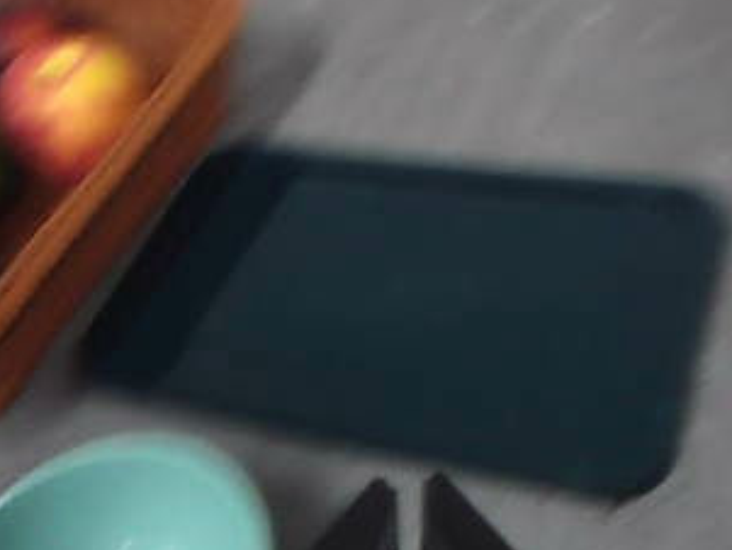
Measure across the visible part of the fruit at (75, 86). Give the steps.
Physical size ≈ 7.3 cm
Opposite edges: (19, 156), (112, 40)
Apparent size = √((112 − 19)² + (156 − 40)²) = 149 px
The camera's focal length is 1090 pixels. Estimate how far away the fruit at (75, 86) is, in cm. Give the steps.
Distance from the camera = focal length × physical size / apparent size = 1090 × 7.3 / 149 = 53.4 cm
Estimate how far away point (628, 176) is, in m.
0.502
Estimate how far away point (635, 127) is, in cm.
52.4
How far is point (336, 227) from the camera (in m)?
0.520
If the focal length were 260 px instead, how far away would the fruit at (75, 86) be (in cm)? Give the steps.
Distance from the camera = focal length × physical size / apparent size = 260 × 7.3 / 149 = 12.7 cm
